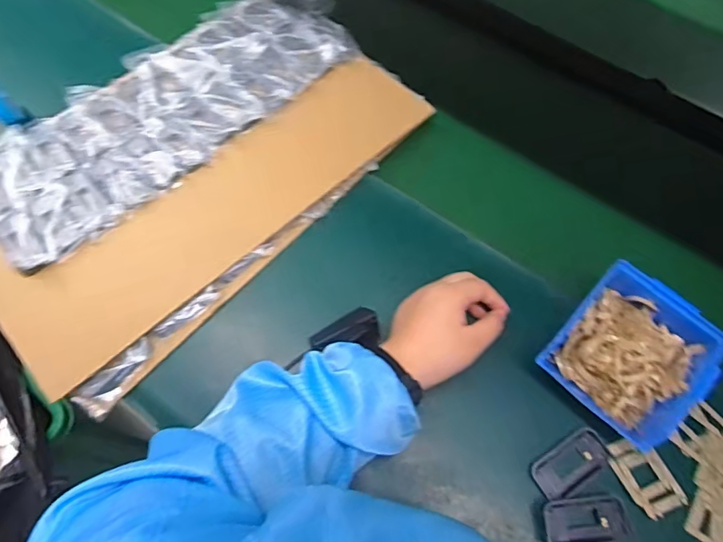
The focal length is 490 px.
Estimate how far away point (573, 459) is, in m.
0.46
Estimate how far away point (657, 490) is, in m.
0.46
